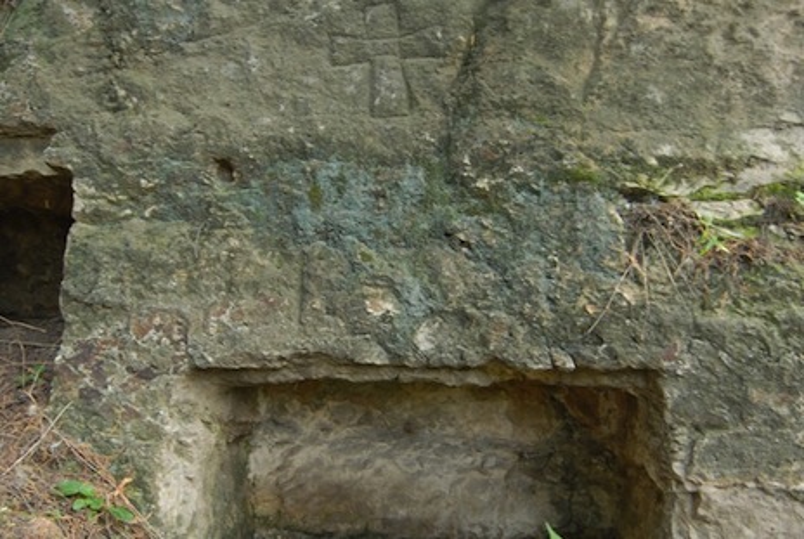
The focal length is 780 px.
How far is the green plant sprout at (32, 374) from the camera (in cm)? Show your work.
Endpoints: (19, 386), (46, 364)
True size ≈ 10.5 cm
Apparent size = √((46 − 19)² + (386 − 364)²) = 35 px
Distance = focal length × true size / apparent size = 780 × 10.5 / 35 = 234.0 cm
